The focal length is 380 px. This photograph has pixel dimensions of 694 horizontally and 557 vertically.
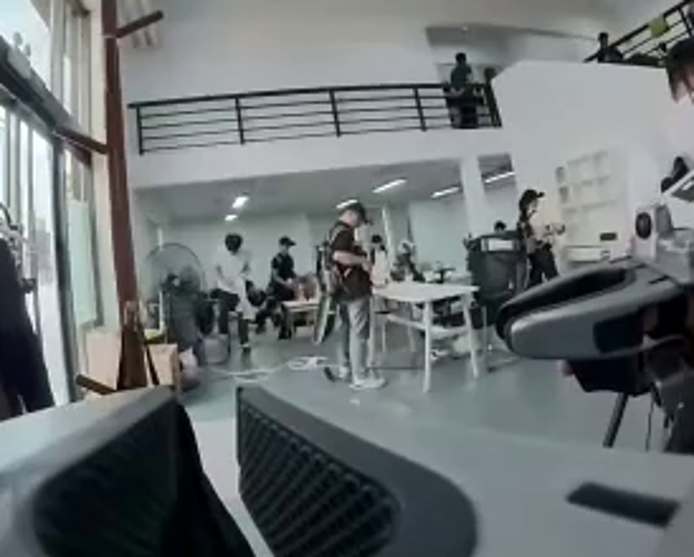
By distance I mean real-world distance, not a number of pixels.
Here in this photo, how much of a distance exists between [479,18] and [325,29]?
280.8cm

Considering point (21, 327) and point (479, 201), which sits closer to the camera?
point (21, 327)

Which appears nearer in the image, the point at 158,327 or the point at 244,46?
the point at 158,327

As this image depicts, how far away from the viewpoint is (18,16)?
1715 millimetres

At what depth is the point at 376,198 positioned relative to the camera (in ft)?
19.751

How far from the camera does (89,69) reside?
3256 millimetres

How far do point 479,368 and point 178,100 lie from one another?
480.0 centimetres

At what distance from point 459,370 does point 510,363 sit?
1.550 ft

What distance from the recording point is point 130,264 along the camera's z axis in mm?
494

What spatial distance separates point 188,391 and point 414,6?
21.020 ft

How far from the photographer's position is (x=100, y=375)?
2.665 meters

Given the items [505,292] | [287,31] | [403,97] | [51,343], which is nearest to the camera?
[51,343]

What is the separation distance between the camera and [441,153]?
19.127 ft

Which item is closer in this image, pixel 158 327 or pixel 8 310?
pixel 8 310

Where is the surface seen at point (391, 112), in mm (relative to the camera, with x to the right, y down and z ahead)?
(758, -2407, 5546)

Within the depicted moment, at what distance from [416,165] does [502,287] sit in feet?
9.299

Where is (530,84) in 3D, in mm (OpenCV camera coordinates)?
(2991, -2779, 5594)

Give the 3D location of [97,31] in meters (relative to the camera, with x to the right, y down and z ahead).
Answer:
(-2.788, -2.946, 3.239)

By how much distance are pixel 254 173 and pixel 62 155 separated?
278.2 centimetres

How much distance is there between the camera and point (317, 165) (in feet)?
17.205

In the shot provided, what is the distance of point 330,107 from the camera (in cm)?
524.6

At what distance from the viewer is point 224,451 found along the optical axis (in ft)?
7.509

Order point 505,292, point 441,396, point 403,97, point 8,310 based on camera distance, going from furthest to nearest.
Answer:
1. point 403,97
2. point 505,292
3. point 441,396
4. point 8,310
